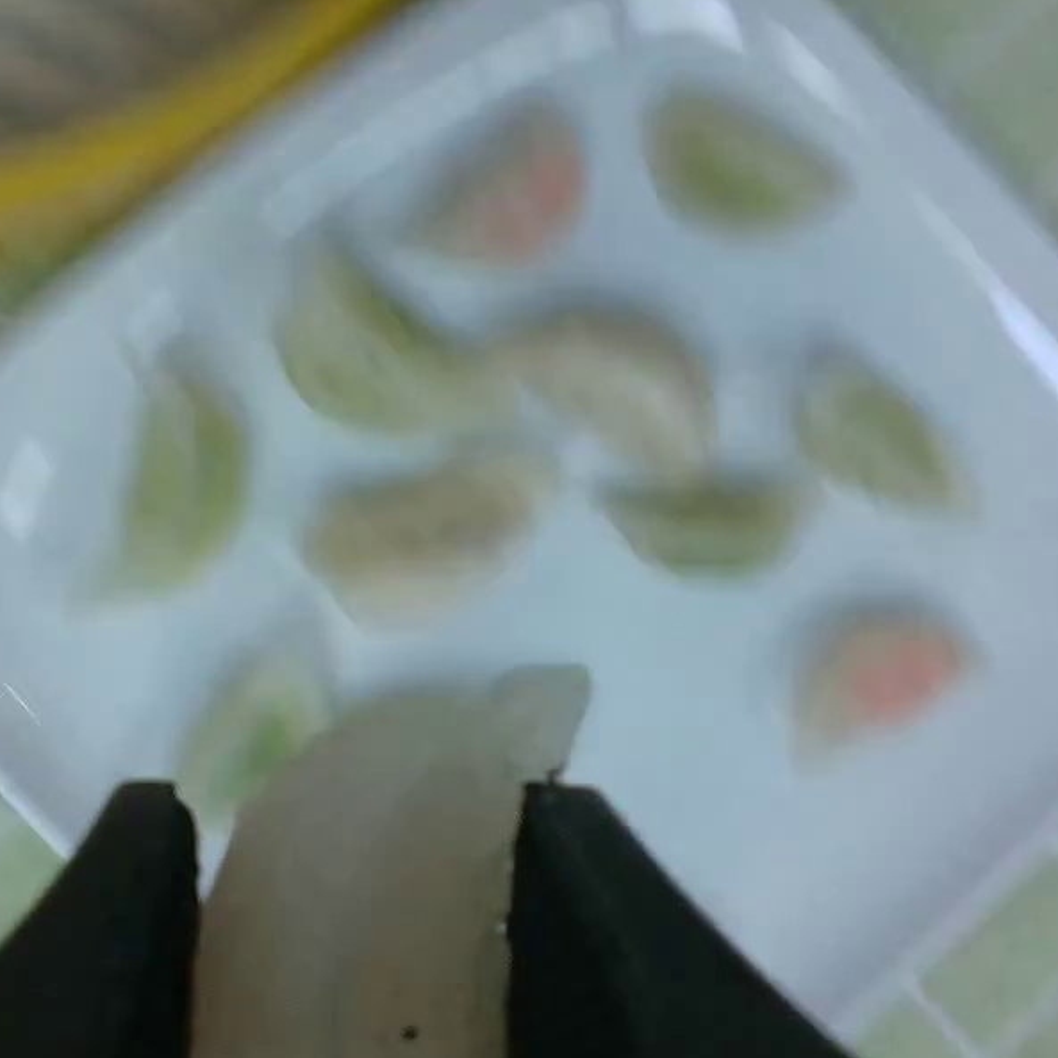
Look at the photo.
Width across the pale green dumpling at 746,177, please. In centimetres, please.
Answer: Roughly 2.5cm.
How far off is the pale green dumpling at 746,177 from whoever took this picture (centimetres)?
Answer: It's about 34.4cm away.
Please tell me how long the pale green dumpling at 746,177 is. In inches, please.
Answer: I'd say 1.6in.
